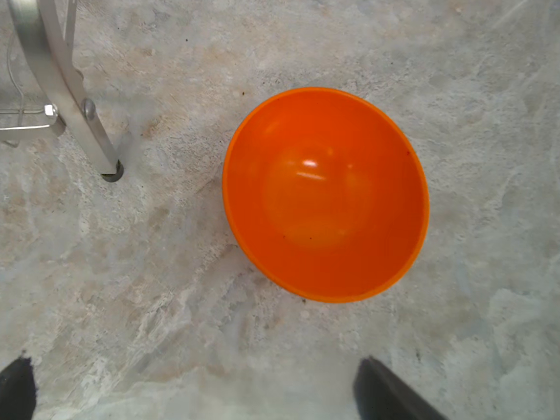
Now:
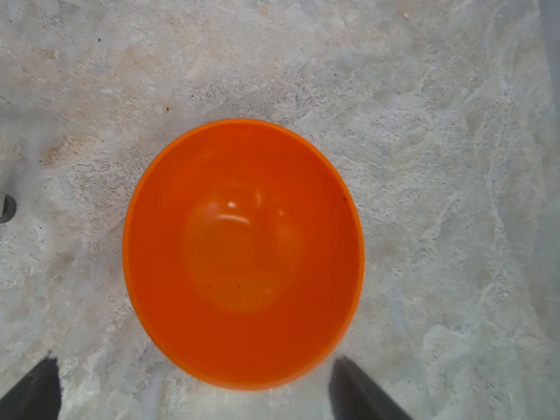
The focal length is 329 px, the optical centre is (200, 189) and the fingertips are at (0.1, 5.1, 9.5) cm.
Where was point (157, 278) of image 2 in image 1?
[246, 214]
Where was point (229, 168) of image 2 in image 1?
[304, 128]
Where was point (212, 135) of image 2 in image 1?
[289, 101]
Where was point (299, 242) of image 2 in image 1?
[366, 192]
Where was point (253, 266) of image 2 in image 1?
[326, 212]
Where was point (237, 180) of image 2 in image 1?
[311, 138]
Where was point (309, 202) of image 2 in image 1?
[375, 157]
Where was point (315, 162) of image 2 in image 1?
[379, 122]
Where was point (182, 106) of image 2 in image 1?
[255, 91]
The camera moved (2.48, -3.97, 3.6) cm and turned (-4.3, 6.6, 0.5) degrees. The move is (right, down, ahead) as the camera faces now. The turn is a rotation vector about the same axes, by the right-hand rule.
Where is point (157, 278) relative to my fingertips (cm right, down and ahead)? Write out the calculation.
Match in image 1: (246, 214)
Lens distortion: small
With the camera's turn undone = (246, 214) rotated by (4.3, -6.6, -0.5) degrees = (208, 189)
Parallax in y = 189 − 278 = -89 px
Pixels from centre = 189 − 189 = 0 px
Depth = (focal length × move down − pixels from centre × move ahead) ÷ parallax = (329 × (-3.97) − 0 × 3.6) ÷ (-89) = (-1306.13 − 0) ÷ (-89) = -1306.13 ÷ (-89) = 14.7 cm
Right of the camera ≈ -1.9 cm
Down from the camera ≈ 3.7 cm
From the fingertips = (right, down, depth) − fingertips = (-1.9, 3.7, 14.7) − (0.1, 5.1, 9.5) = (-2.0, -1.4, 5.2) cm
Between the fingers? no
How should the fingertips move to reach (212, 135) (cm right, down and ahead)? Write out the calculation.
Match in image 1: (289, 101)
Lens distortion: small
With the camera's turn undone = (289, 101) rotated by (4.3, -6.6, -0.5) degrees = (250, 76)
Parallax in y = 76 − 135 = -59 px
Pixels from centre = 76 − 189 = -113 px
Depth = (focal length × move down − pixels from centre × move ahead) ÷ parallax = (329 × (-3.97) − (-113) × 3.6) ÷ (-59) = (-1306.13 − (-406.8)) ÷ (-59) = -899.33 ÷ (-59) = 15.2 cm
Right of the camera = (x − centre x) × depth ÷ focal length = (212 − 200) × 15.2 ÷ 329 = 0.6 cm
Down from the camera = (y − centre y) × depth ÷ focal length = (135 − 189) × 15.2 ÷ 329 = -2.5 cm
From the fingertips = (right, down, depth) − fingertips = (0.6, -2.5, 15.2) − (0.1, 5.1, 9.5) = (0.5, -7.6, 5.7) cm
Between the fingers? no
